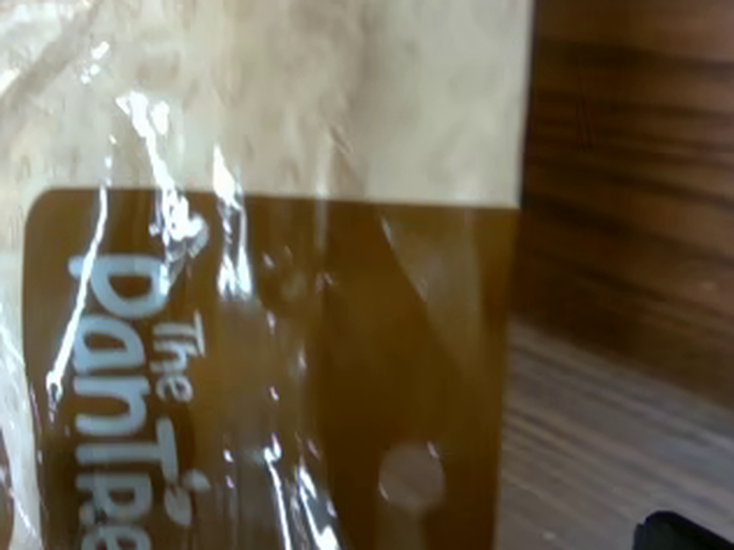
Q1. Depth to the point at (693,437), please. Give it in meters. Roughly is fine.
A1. 0.15 m

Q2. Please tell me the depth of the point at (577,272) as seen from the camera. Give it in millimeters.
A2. 156 mm

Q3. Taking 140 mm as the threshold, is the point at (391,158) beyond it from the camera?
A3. no

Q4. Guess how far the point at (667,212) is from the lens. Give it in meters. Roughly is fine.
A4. 0.14 m

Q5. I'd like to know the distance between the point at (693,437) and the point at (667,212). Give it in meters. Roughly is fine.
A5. 0.04 m

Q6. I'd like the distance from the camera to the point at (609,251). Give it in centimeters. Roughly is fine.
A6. 15 cm

